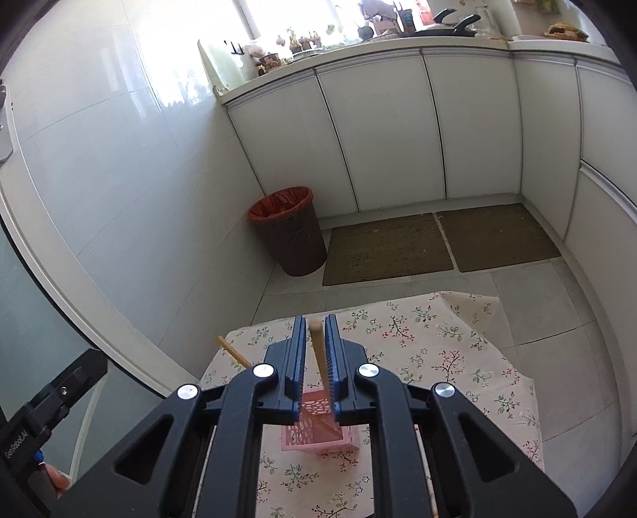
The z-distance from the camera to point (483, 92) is 58cm.
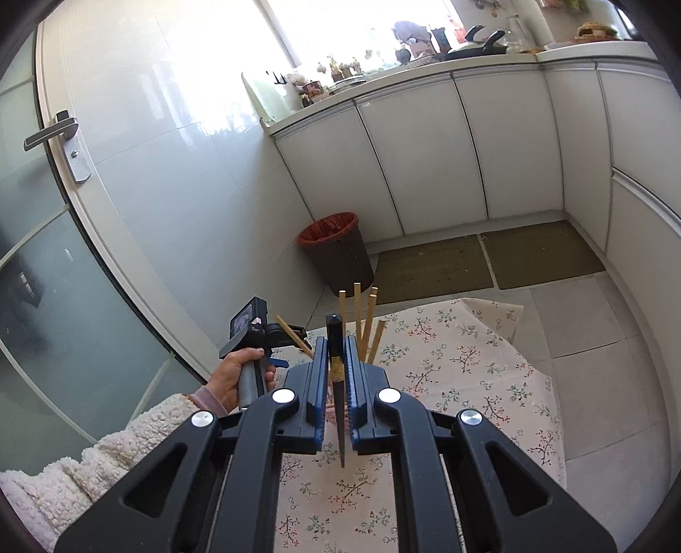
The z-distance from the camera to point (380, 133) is 90cm.
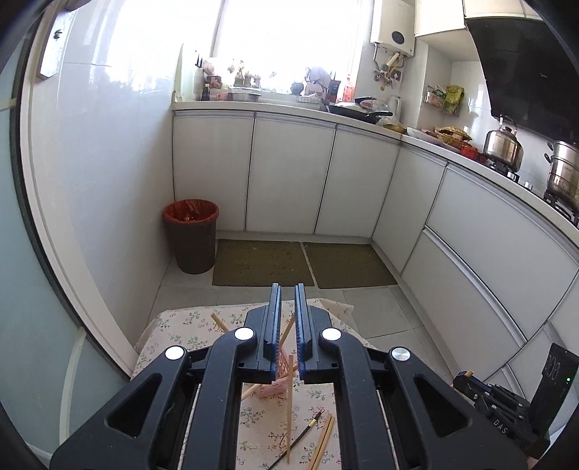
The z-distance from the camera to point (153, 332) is 44cm.
